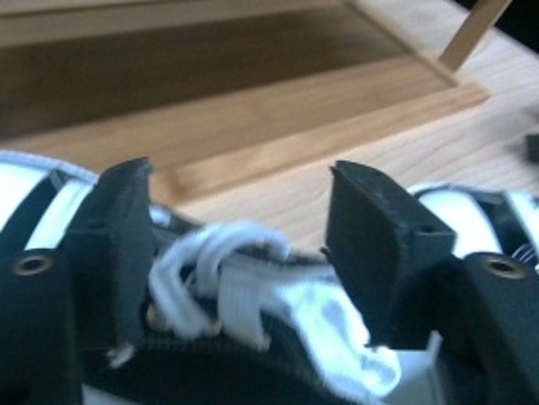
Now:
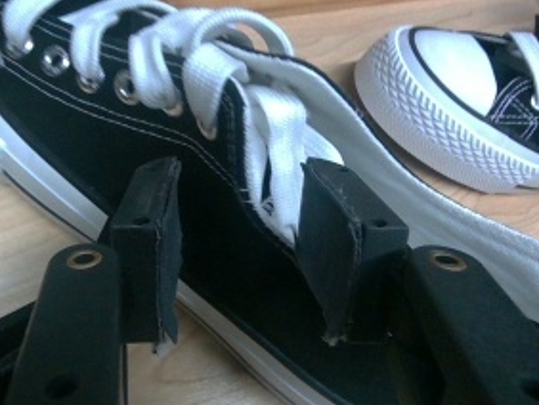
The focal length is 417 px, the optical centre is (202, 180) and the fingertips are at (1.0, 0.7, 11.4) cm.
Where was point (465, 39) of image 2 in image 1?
[464, 200]
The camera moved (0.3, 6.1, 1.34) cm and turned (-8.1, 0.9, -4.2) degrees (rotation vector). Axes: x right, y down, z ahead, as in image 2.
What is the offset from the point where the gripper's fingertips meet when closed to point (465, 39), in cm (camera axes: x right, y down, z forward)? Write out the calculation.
In image 1: (464, 200)
Lens distortion: small
Without the rotation = (464, 200) rotated by (8.1, -0.9, 4.2) degrees = (455, 160)
Shift in y = 160 - 39 = 121 px
Pixels from centre = 160 - 180 = -20 px
Depth = (focal length × move down - pixels from centre × move ahead) / shift = (417 × 6.1 - (-20) × 1.34) / 121 = (2543.7 - (-26.8)) / 121 = 2570.5 / 121 = 21.2 cm
Right of the camera ≈ 13.5 cm
Down from the camera ≈ -7.3 cm
Offset = (right, down, depth) - fingertips = (13.5, -7.3, 21.2) - (1.0, 0.7, 11.4) = (12.5, -8.0, 9.8) cm
Between the fingers? no
